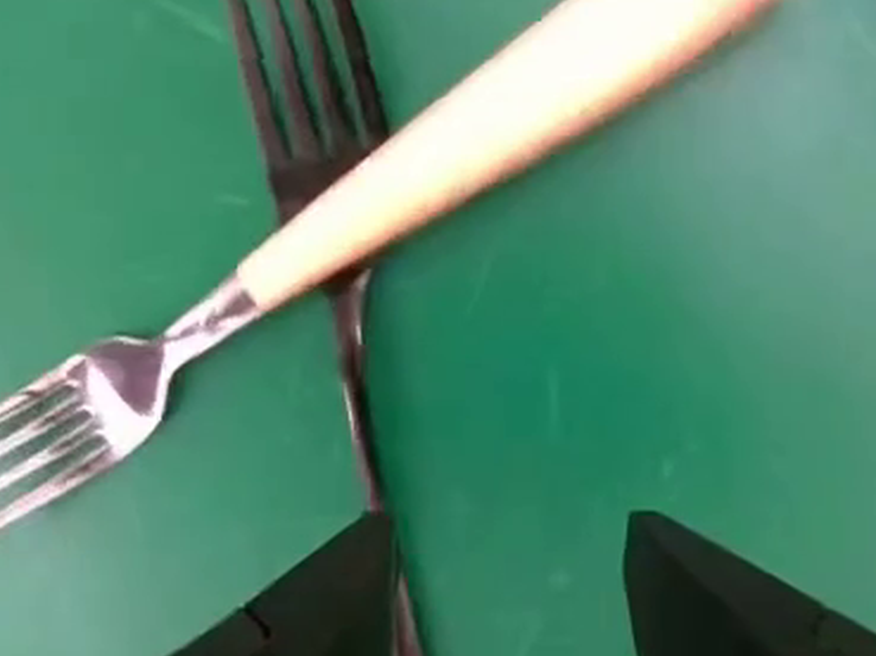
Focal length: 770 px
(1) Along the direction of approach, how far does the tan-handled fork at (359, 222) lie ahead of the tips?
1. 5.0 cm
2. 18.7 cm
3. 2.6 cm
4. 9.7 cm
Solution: 1
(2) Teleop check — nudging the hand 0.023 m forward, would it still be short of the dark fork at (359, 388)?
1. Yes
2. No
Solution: 1
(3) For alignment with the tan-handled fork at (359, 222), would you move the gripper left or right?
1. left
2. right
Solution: 1
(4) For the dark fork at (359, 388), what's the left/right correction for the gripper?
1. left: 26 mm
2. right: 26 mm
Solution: 1
